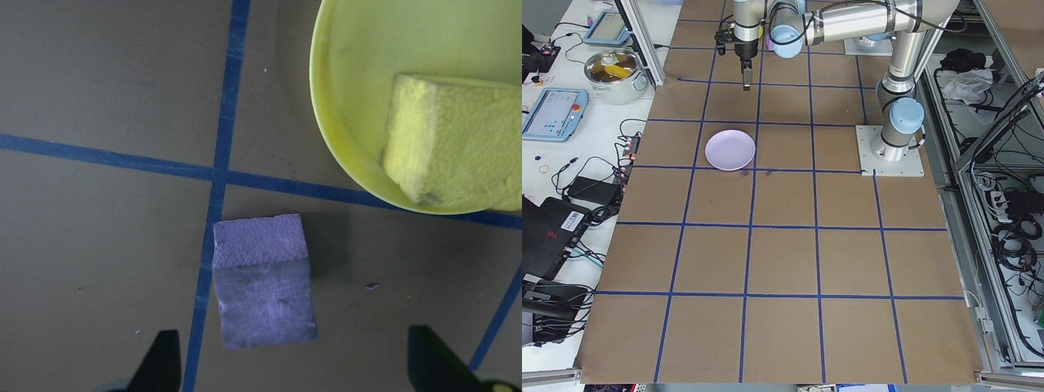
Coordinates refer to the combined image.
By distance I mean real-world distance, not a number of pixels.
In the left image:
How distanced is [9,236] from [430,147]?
11.10 inches

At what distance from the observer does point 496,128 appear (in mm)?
179

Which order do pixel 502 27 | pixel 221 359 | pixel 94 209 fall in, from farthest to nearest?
pixel 221 359 > pixel 94 209 > pixel 502 27

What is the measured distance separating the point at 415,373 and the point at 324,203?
138 millimetres

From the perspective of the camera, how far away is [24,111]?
0.774ft

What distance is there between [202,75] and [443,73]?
14.6cm

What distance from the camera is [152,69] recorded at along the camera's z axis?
22.8 centimetres

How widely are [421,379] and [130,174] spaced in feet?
0.670

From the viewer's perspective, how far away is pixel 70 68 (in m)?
0.227

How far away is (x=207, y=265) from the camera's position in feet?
0.923

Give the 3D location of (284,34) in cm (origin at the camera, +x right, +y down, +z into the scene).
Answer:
(1.2, -9.5, 22.2)

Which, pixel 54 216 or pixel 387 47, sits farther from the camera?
pixel 54 216

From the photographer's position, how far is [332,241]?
0.275m

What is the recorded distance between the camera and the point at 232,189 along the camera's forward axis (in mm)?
258

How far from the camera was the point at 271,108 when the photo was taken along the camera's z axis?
0.780 feet

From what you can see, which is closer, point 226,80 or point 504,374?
point 226,80

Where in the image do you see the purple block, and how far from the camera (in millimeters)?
(263, 280), 219 millimeters

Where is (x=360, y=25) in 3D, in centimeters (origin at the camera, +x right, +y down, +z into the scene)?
(5.5, -9.7, 21.6)
